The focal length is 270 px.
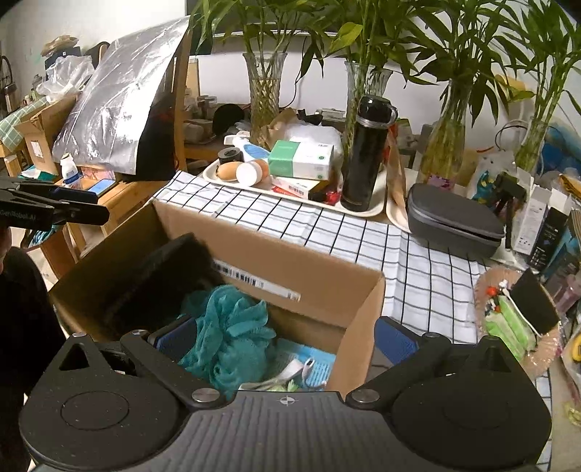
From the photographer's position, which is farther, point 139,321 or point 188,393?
point 139,321

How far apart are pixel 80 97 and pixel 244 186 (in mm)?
805

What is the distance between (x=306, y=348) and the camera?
310mm

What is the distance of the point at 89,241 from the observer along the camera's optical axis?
921 millimetres

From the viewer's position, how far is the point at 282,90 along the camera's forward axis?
108.7 cm

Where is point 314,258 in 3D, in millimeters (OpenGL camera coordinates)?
(23, -4, -231)

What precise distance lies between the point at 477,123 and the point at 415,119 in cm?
26.7

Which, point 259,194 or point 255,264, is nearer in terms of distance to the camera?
point 255,264

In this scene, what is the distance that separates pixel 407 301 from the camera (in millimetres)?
391

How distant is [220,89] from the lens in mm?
1173

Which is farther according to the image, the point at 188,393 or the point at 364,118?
the point at 364,118

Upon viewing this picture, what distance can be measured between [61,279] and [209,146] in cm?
91.7

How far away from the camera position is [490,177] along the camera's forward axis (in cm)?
50.0

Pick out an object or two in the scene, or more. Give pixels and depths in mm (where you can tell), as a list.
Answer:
- black sponge block (159, 272): 239 mm
- black flask (366, 153): 470 mm
- grey case (453, 221): 420 mm
- tray (373, 204): 566 mm
- checked tablecloth (417, 269): 441 mm
- teal mesh bath pouf (228, 326)

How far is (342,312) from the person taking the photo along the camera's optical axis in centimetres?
25.3

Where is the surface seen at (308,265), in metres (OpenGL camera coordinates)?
(0.018, -0.011, -0.238)

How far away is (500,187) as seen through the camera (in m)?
0.464

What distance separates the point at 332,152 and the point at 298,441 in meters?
0.588
